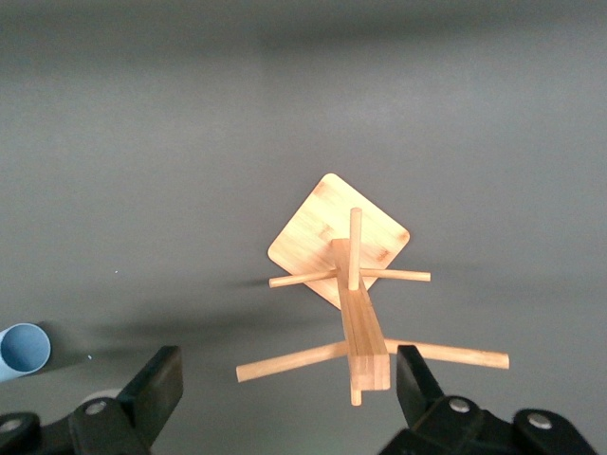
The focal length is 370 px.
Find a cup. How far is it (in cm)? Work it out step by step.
Position in the image: (24, 341)
Edges: (25, 323), (25, 374)
Span in pixels = 374 - 323 = 51 px
Actual span ~ 7.8 cm
Depth = focal length * actual span / span in pixels = 370 * 7.8 / 51 = 56.6 cm
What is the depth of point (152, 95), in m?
0.535
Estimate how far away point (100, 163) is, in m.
0.555
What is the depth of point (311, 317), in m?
0.592
